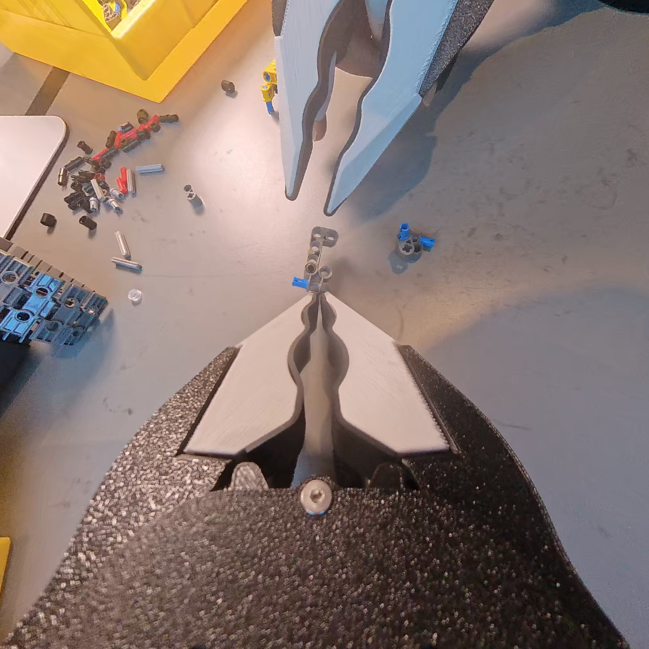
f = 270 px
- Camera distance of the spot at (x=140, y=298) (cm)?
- I'd estimate 18.8 cm.
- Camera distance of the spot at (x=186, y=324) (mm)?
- About 175 mm.
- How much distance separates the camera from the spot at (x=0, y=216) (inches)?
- Roughly 9.2 in from the viewpoint.
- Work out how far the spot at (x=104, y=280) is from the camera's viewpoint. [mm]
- That's 198 mm.
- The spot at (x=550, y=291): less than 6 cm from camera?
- No
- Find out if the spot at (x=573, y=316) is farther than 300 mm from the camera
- No
